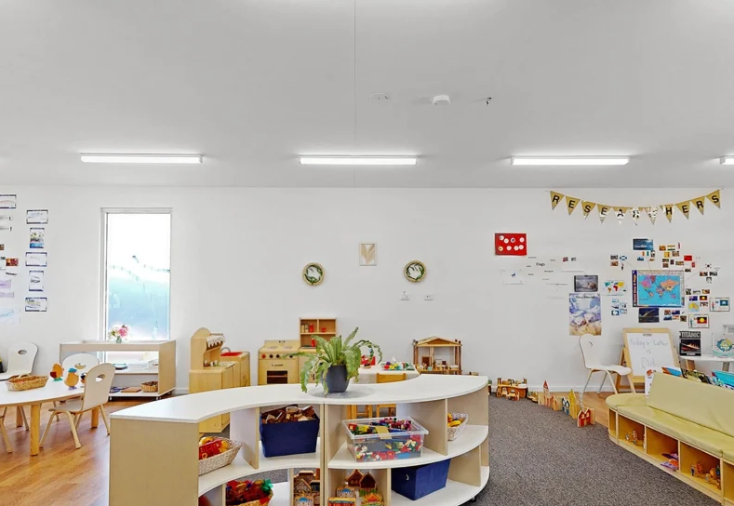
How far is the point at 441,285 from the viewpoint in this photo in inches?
283

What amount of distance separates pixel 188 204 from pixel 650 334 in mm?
6818

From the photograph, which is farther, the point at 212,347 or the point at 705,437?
the point at 212,347

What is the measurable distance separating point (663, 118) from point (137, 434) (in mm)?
4613

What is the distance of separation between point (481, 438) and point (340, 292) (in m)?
4.07

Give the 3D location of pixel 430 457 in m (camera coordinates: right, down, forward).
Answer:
(0.40, 1.27, 3.06)

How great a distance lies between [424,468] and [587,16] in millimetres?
2841

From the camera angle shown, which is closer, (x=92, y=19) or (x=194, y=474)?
(x=194, y=474)

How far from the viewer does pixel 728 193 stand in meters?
7.08

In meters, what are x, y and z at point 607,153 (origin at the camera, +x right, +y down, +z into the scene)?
(2.62, -1.08, 5.39)

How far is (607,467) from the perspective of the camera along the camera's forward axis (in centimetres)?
394

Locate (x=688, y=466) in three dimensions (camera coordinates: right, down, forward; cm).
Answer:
(245, 162, 362)

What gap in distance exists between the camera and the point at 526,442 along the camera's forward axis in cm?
466

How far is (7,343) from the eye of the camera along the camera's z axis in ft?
23.8

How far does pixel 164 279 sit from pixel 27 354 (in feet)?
6.39

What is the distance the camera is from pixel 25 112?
176 inches

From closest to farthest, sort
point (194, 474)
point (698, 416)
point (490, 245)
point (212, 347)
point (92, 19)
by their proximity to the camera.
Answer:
point (194, 474)
point (92, 19)
point (698, 416)
point (212, 347)
point (490, 245)

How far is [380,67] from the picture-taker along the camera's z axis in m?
3.46

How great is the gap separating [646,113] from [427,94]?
1911 millimetres

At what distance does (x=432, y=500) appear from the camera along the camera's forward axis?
10.2ft

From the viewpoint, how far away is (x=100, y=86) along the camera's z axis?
3.90m

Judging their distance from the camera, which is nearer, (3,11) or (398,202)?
(3,11)

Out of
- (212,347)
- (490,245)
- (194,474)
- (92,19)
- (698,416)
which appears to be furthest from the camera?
(490,245)
